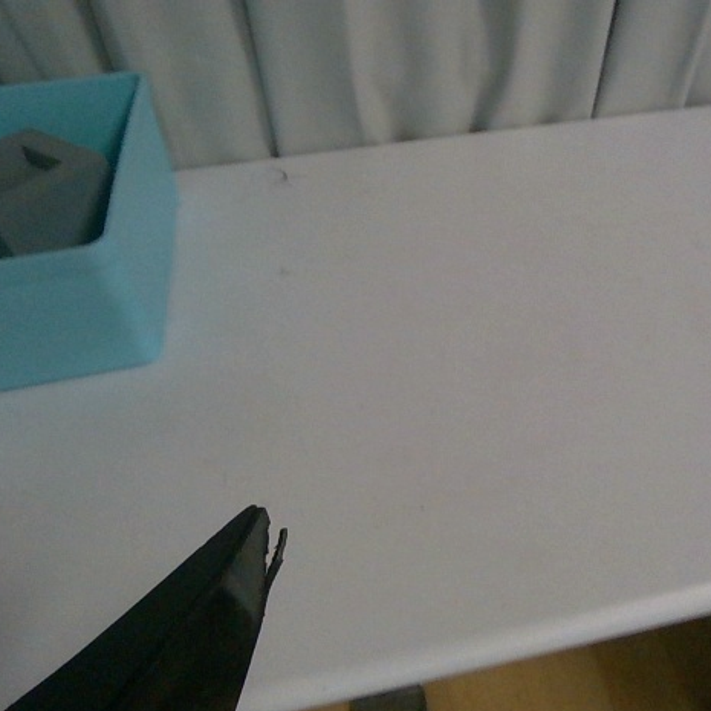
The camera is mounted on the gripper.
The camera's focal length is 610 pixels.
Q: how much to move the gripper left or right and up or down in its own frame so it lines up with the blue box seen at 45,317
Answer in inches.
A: 9.6 inches to the left and 3.1 inches down.
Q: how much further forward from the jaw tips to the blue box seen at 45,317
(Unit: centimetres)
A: Approx. 24.9 centimetres.
